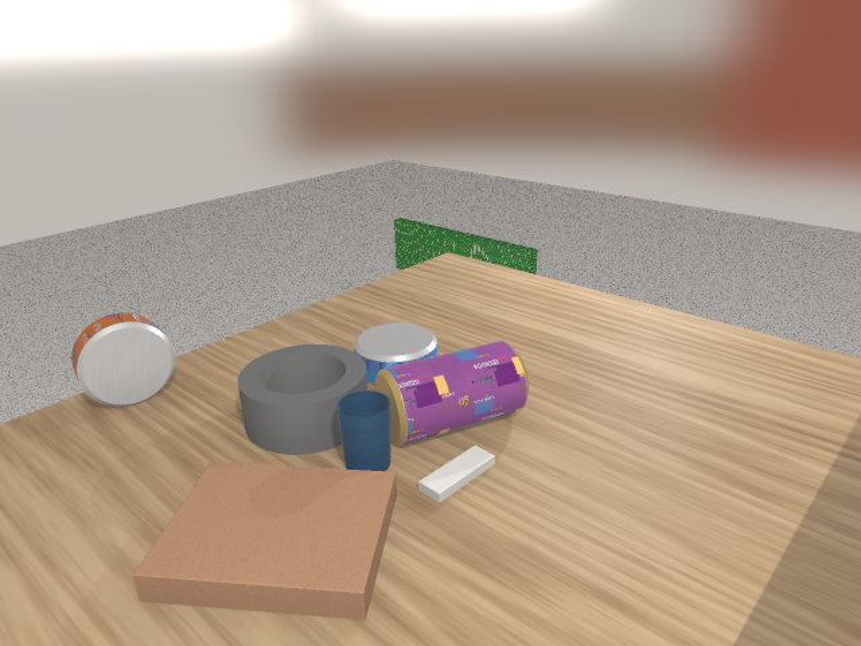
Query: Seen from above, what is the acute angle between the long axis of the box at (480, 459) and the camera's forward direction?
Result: 45°
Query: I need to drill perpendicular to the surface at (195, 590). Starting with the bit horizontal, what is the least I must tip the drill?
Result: 0°
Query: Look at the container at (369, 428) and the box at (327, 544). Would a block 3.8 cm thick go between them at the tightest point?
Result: no
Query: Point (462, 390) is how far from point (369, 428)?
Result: 8.7 cm
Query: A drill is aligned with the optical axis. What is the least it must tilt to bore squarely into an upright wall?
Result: 24°
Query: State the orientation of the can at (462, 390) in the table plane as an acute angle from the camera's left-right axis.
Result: 25°
